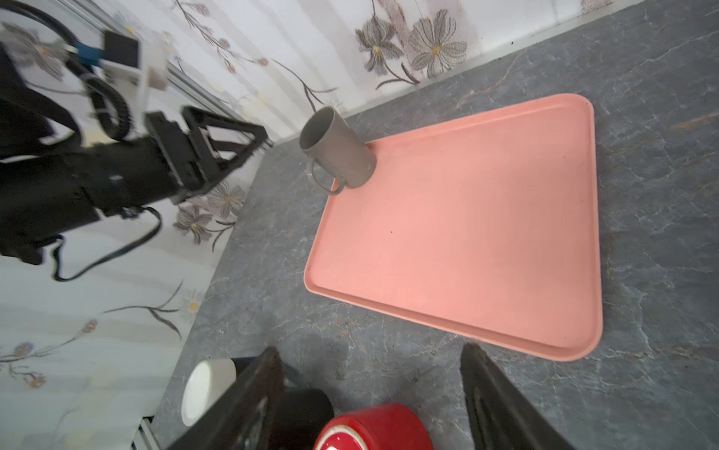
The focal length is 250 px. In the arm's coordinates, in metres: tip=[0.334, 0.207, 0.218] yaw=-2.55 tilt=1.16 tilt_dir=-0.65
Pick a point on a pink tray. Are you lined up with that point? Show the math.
Pink tray: at (460, 246)
Spot straight below the gripper: (501, 380)
Offset right in the image ≈ -0.008 m
Offset up in the image ≈ 0.130 m
Image right, in the arm's axes = (cos(yaw), sin(yaw)) = (cos(-2.55), sin(-2.55)) = (-0.830, -0.558)
Image up, in the arm's axes = (-sin(yaw), cos(yaw)) = (0.558, -0.830)
Move = offset right × image right + offset up × image up = -0.008 × (-0.830, -0.558) + 0.130 × (0.558, -0.830) = (0.079, -0.103) m
Goal = tip + move = (0.334, 0.207) + (0.079, -0.103) = (0.413, 0.104) m
Length of the move = √(0.079² + (-0.103)²) = 0.130 m
Lined up (within 0.02 m)? 0.130 ≥ 0.02, so no
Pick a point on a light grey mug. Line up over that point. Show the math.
Light grey mug: at (333, 147)
Spot straight below the gripper: (501, 380)
Offset right in the image ≈ -0.135 m
Offset up in the image ≈ 0.283 m
Image right, in the arm's axes = (cos(yaw), sin(yaw)) = (cos(-2.55), sin(-2.55)) = (-0.830, -0.558)
Image up, in the arm's axes = (-sin(yaw), cos(yaw)) = (0.558, -0.830)
Move = offset right × image right + offset up × image up = -0.135 × (-0.830, -0.558) + 0.283 × (0.558, -0.830) = (0.270, -0.160) m
Goal = tip + move = (0.334, 0.207) + (0.270, -0.160) = (0.604, 0.047) m
Length of the move = √(0.270² + (-0.160)²) = 0.314 m
Already lined up (within 0.02 m)? 0.314 ≥ 0.02, so no
